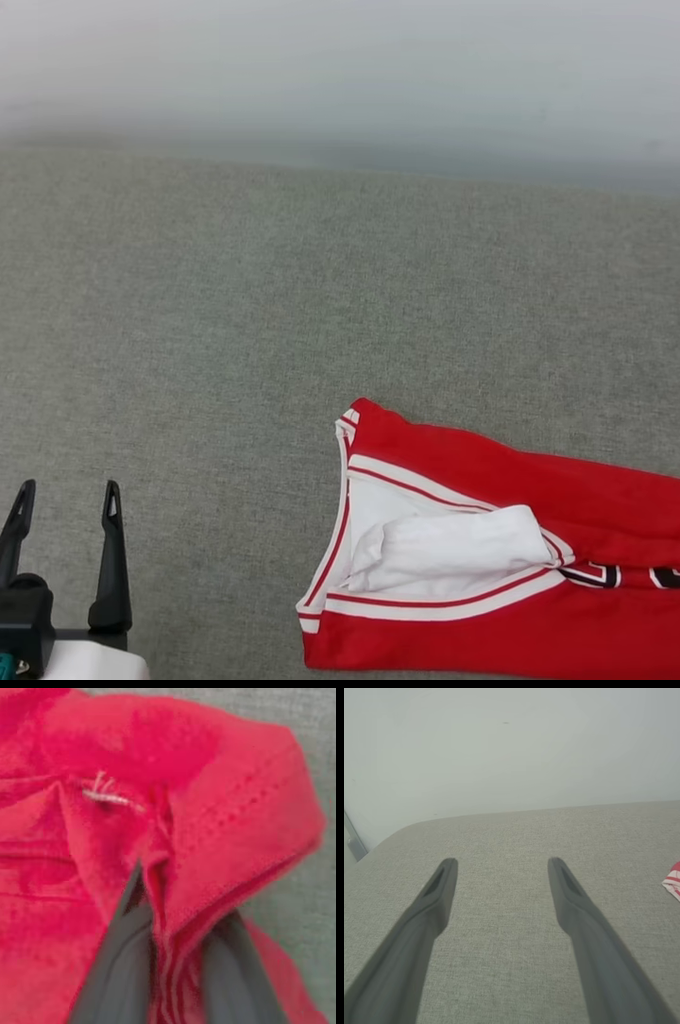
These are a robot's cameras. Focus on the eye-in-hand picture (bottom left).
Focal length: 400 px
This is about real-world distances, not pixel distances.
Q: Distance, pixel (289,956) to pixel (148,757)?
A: About 8.1cm.
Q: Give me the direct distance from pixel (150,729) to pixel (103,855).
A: Roughly 4.2cm.
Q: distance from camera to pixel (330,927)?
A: Close to 13.3cm.
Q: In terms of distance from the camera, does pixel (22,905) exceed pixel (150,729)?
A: yes
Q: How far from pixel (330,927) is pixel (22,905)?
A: It comes to 10.9cm.
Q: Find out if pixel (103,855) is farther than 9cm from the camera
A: yes
